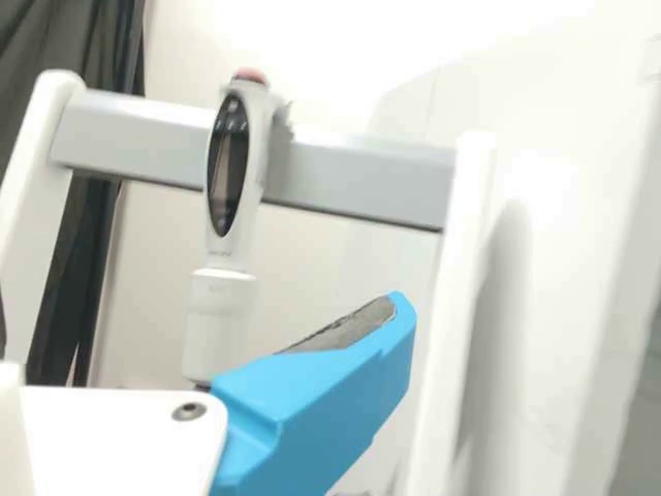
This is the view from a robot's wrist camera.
nearer of the spot at (172,254) and the spot at (434,130) ... The spot at (434,130).
farther from camera (the spot at (640,137) vs the spot at (6,65)) ... The spot at (6,65).
camera-to-spot at (278,277) distance ... 105.6 cm.
camera range to the spot at (544,296) ... 25.4 cm.
the spot at (562,31) z-depth ... 27.5 cm.
